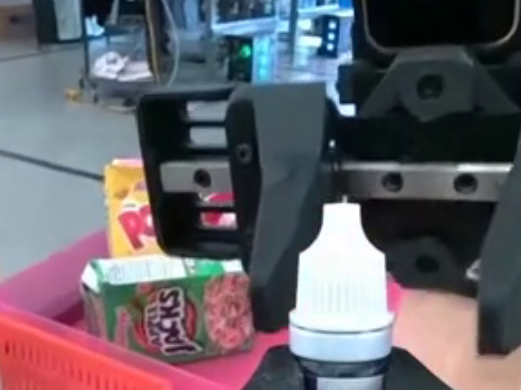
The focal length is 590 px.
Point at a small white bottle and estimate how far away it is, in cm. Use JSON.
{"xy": [340, 316], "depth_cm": 9.4}
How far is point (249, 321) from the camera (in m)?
0.454
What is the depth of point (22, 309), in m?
0.424
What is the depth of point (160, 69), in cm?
447.9
